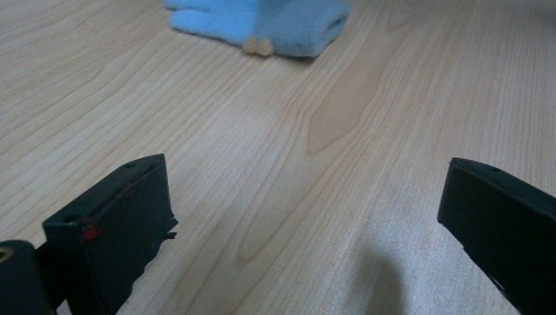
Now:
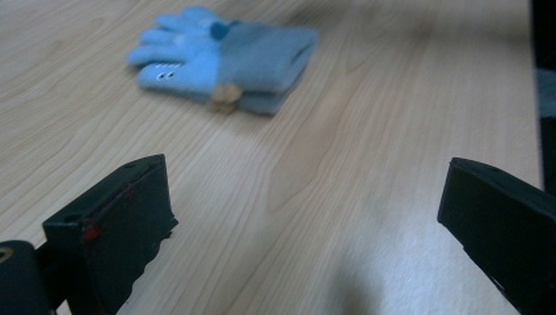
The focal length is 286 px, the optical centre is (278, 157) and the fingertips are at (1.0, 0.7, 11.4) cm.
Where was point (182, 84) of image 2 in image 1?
[215, 33]
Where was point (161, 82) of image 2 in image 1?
[194, 27]
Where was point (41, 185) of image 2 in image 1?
[70, 111]
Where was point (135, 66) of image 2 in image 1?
[169, 8]
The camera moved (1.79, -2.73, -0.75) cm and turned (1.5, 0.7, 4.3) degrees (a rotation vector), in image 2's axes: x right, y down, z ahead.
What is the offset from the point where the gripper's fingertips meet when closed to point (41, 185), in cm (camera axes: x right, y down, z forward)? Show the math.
Same point in image 1: (70, 111)
Lens distortion: small
Corrected for the turn = (70, 111) rotated by (-1.5, -0.7, -4.3) degrees = (63, 134)
Shift in y = 134 − 185 = -51 px
Pixels from centre = 134 − 157 = -23 px
Depth = (focal length × move down − pixels from centre × move ahead) / shift = (286 × (-2.73) − (-23) × (-0.75)) / (-51) = (-780.78 − 17.25) / (-51) = -798.03 / (-51) = 15.6 cm
Right of the camera ≈ -13.1 cm
Down from the camera ≈ 1.5 cm
Offset = (right, down, depth) − fingertips = (-13.1, 1.5, 15.6) − (1.0, 0.7, 11.4) = (-14.1, 0.8, 4.2) cm
Would closing now pinch that exact spot? no
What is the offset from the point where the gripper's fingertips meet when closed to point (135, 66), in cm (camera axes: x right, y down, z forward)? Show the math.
Same point in image 1: (169, 8)
Lens distortion: small
Corrected for the turn = (169, 8) rotated by (-1.5, -0.7, -4.3) degrees = (156, 25)
Shift in y = 25 − 66 = -41 px
Pixels from centre = 25 − 157 = -132 px
Depth = (focal length × move down − pixels from centre × move ahead) / shift = (286 × (-2.73) − (-132) × (-0.75)) / (-41) = (-780.78 − 99) / (-41) = -879.78 / (-41) = 21.5 cm
Right of the camera ≈ -10.8 cm
Down from the camera ≈ -7.0 cm
Offset = (right, down, depth) − fingertips = (-10.8, -7.0, 21.5) − (1.0, 0.7, 11.4) = (-11.8, -7.7, 10.1) cm
Would closing now pinch that exact spot? no
